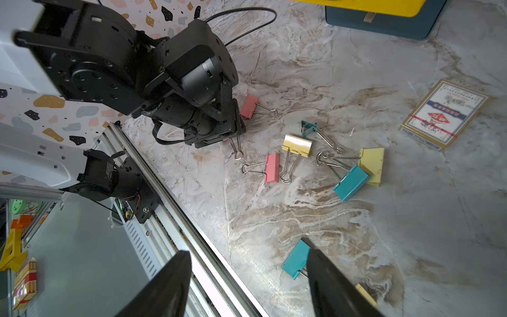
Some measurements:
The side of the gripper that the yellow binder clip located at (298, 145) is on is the right.
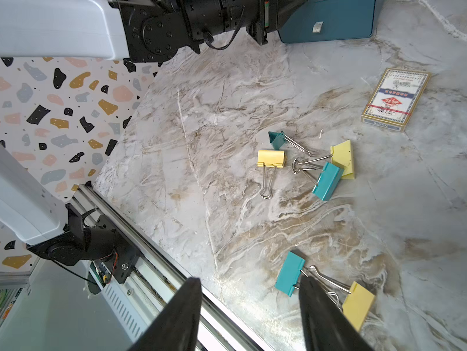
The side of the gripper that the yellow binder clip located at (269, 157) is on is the right.
